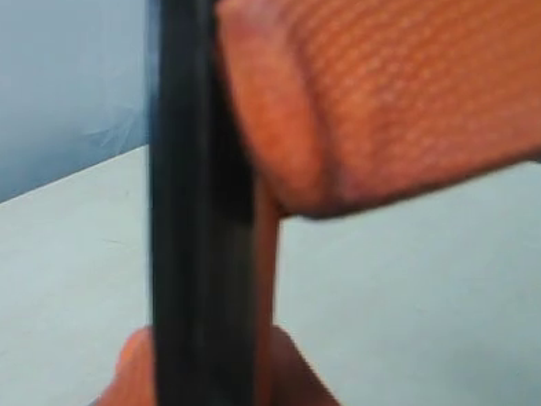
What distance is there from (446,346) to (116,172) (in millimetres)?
433

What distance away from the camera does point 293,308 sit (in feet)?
1.991

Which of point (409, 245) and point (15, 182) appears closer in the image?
point (409, 245)

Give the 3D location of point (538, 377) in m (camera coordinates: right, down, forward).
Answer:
(0.210, 0.137, 0.561)

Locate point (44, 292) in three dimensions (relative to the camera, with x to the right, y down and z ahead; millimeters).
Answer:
(-203, 81, 596)

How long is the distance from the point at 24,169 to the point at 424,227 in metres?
0.469

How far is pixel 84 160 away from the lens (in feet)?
2.848

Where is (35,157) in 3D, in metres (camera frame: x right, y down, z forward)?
(-0.285, -0.055, 0.801)

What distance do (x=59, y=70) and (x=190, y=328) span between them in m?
0.761

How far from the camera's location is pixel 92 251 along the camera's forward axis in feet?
2.159

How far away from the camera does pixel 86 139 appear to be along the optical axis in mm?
855

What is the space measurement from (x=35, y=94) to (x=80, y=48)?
7.7 centimetres

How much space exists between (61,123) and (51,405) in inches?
16.58

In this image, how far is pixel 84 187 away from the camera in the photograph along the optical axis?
0.772 m

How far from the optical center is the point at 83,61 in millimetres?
797

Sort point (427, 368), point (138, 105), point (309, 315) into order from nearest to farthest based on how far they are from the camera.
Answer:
point (427, 368), point (309, 315), point (138, 105)

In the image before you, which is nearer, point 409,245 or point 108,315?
point 108,315

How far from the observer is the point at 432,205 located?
0.801 metres

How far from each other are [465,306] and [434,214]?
0.554ft

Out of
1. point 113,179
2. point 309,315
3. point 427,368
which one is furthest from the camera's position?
point 113,179

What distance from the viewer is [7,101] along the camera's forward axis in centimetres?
73.7

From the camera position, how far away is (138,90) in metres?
0.891

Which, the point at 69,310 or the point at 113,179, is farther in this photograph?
the point at 113,179
